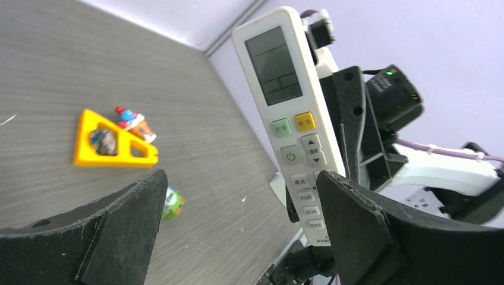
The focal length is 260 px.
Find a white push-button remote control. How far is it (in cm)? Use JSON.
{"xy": [270, 41], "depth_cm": 13.0}
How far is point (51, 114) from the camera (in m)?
0.360
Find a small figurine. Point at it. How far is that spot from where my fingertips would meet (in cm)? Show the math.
Where the fingertips would meet: pixel (246, 174), depth ≈ 14.9 cm
Small figurine: pixel (134, 123), depth ≈ 42.9 cm
Ahead = object depth - fingertip depth = 42.9 - 14.9 = 28.0 cm
Right of the fingertips ≈ -19.5 cm
Down from the fingertips ≈ -5.2 cm
Total distance = sqrt(ahead^2 + right^2 + down^2) = sqrt(28.0^2 + (-19.5)^2 + (-5.2)^2) = 34.5 cm
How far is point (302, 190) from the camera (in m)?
0.156
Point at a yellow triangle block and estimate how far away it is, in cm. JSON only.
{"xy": [86, 157], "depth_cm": 34.7}
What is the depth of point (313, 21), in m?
0.222
